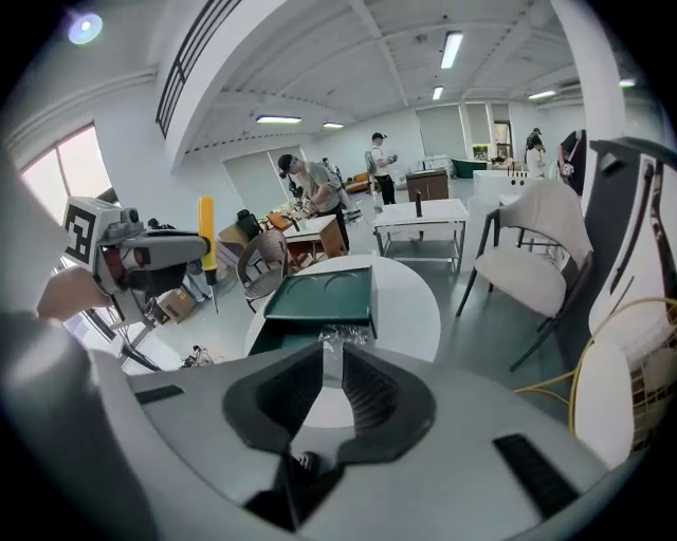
Say the depth of the box at (x=323, y=297). (in m)
Answer:
About 0.343 metres.
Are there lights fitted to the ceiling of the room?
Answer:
Yes, there are.
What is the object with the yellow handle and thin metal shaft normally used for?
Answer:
Turning screws.
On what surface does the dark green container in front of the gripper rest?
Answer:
A round white table.
